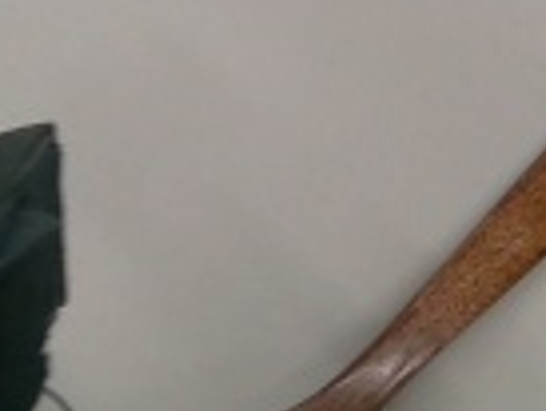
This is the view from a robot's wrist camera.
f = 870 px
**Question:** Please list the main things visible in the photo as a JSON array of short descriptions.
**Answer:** ["dark object with a jagged edge", "glossy brown object that looks wooden"]

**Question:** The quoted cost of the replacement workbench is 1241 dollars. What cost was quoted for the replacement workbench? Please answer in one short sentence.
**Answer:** The quoted cost was 1241 dollars.

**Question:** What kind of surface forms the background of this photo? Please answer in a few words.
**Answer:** A plain, pale grey surface

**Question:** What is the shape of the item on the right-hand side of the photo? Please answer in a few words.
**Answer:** Long, narrow and slightly curved

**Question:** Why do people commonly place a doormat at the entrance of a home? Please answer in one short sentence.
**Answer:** A doormat allows people to wipe dirt and moisture from their shoes before entering.

**Question:** how far between the surface at (213, 121) and the point seen at (364, 393)
**Answer:** approx. 61 mm

